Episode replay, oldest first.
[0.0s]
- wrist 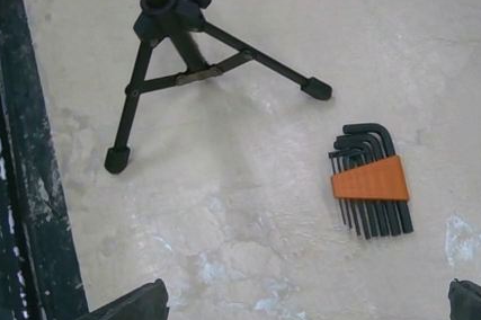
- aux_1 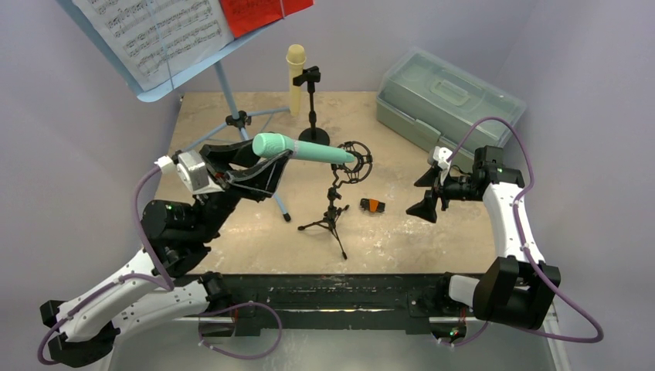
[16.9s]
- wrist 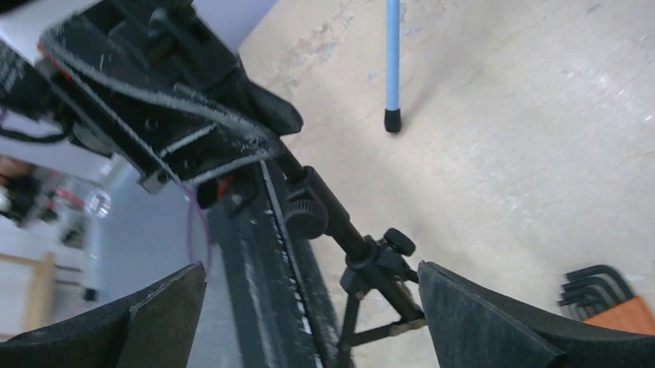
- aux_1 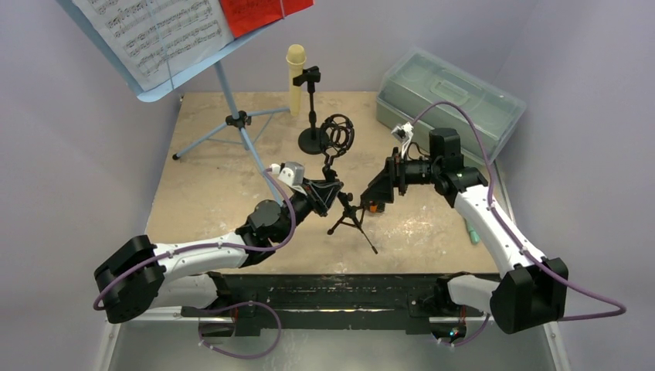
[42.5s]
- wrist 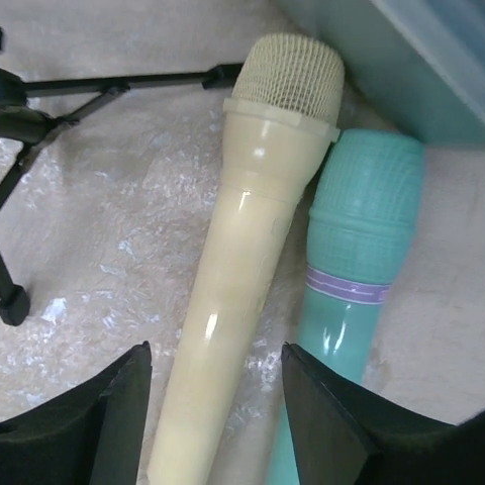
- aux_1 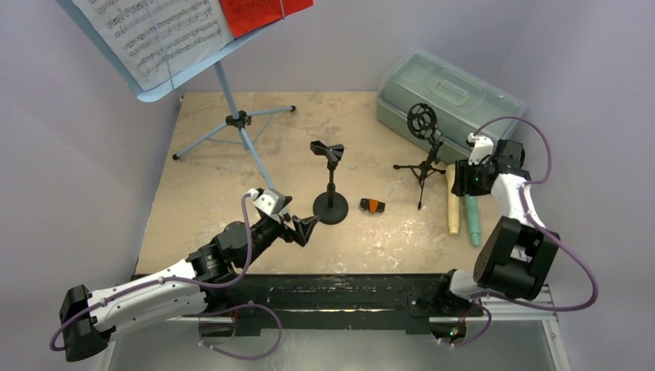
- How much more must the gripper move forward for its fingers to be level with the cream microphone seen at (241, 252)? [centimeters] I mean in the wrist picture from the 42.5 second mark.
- Approximately 5.3 cm.
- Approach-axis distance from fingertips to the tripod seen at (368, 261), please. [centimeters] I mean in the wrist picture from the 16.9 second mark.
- Roughly 4.8 cm.
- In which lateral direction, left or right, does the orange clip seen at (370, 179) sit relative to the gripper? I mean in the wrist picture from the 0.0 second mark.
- Right for the orange clip seen at (370, 179).
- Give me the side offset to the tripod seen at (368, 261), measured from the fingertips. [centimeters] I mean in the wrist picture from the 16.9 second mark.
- 3.3 cm to the right, approximately.
